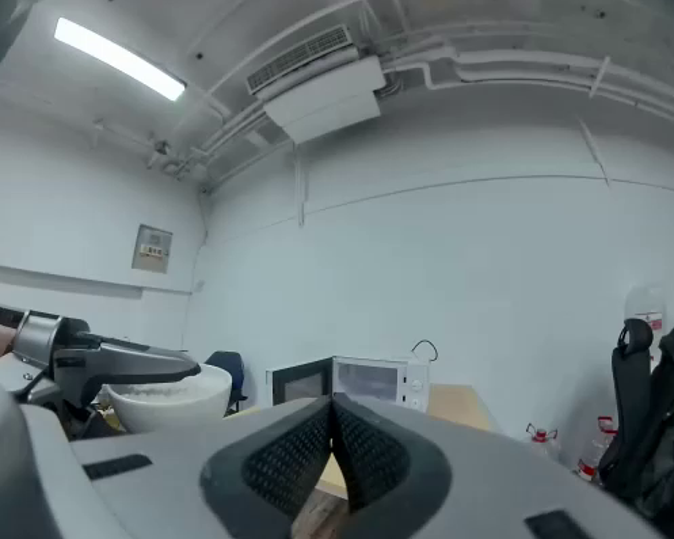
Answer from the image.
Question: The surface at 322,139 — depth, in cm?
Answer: 194.7

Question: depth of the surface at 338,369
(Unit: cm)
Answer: 82.7

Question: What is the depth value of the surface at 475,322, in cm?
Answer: 105.3

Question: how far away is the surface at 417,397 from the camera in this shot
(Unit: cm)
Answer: 62.7

